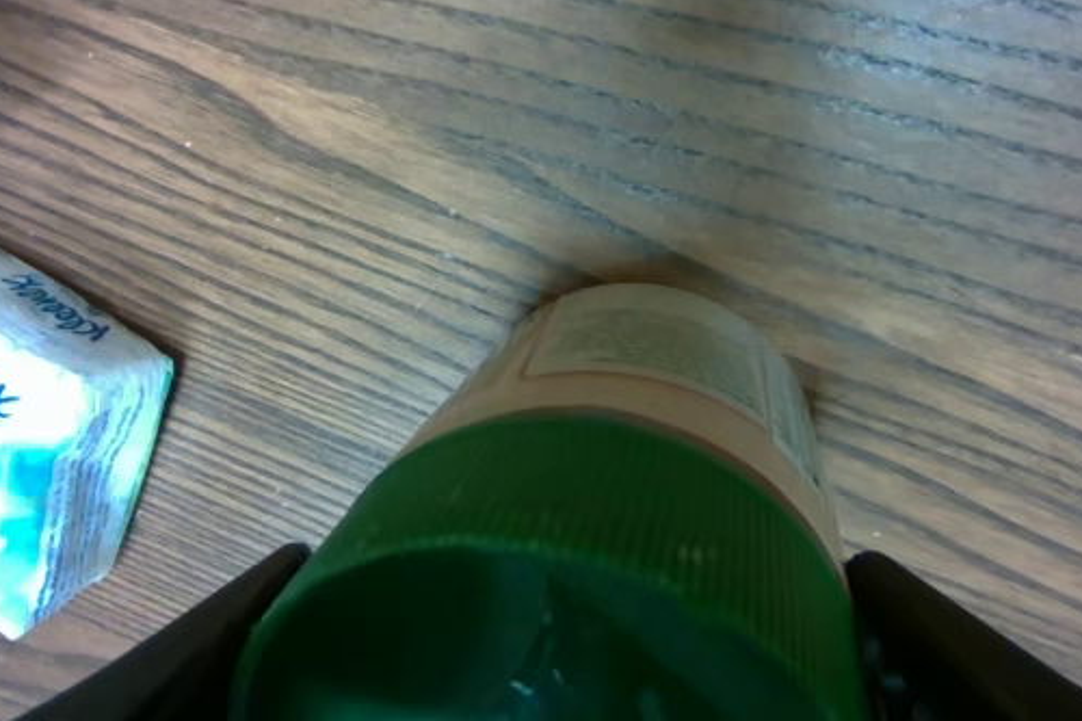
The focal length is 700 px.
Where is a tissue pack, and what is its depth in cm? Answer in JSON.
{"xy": [42, 384], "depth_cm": 13.8}
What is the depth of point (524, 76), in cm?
12.8
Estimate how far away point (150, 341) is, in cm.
16.1
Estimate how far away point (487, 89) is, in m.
0.129
